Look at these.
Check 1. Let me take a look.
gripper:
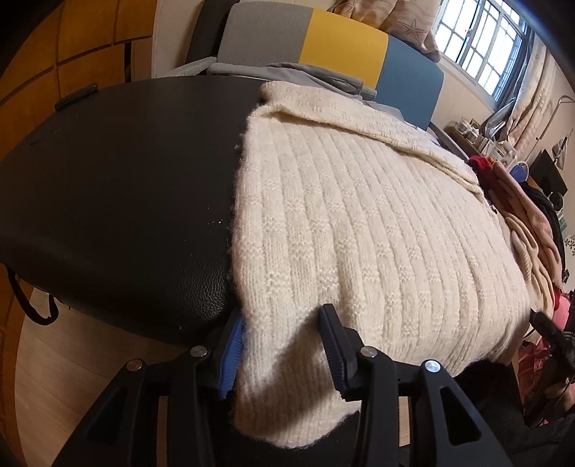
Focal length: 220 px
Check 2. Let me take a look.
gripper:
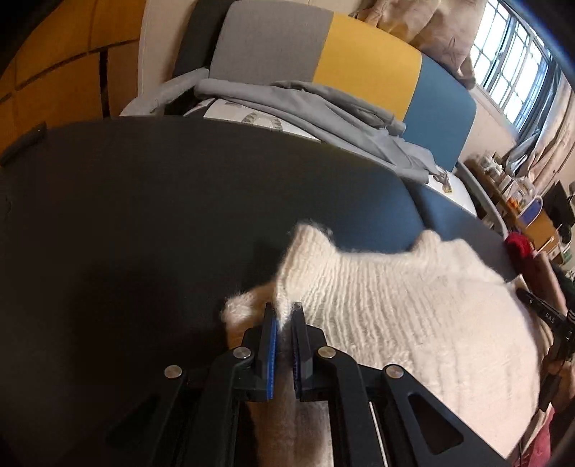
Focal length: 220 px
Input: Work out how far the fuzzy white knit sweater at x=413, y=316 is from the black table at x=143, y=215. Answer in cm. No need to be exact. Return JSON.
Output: {"answer_cm": 23}
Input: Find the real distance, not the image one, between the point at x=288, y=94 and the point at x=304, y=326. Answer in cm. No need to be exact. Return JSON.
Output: {"answer_cm": 64}
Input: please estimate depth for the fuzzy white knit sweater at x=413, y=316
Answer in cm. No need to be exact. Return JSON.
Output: {"answer_cm": 14}
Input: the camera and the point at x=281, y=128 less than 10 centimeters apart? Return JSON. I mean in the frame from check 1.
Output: {"answer": false}
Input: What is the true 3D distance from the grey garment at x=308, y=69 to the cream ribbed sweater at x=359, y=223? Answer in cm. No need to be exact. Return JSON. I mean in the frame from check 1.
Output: {"answer_cm": 89}
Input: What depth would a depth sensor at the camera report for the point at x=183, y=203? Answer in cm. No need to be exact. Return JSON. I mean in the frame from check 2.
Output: {"answer_cm": 17}
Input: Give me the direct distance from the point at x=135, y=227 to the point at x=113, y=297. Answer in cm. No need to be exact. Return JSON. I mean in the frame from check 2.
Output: {"answer_cm": 6}
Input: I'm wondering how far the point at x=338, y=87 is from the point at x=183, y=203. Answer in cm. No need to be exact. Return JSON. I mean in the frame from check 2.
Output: {"answer_cm": 73}
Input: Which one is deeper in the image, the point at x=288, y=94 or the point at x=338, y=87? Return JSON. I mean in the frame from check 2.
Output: {"answer": "point at x=338, y=87"}
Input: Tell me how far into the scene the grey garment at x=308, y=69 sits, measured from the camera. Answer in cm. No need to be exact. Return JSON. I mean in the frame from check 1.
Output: {"answer_cm": 68}
